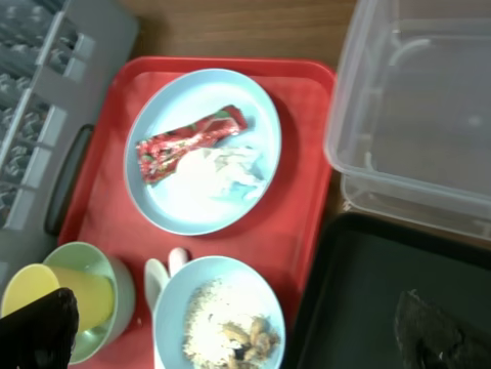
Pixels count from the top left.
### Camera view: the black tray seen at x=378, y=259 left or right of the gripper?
right

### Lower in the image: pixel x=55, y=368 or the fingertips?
pixel x=55, y=368

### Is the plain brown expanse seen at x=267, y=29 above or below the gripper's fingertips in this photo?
above

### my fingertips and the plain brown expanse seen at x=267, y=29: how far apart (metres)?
0.354 m

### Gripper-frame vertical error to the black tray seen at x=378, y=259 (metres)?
0.106 m down

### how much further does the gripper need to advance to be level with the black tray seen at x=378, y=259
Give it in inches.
6.3 in

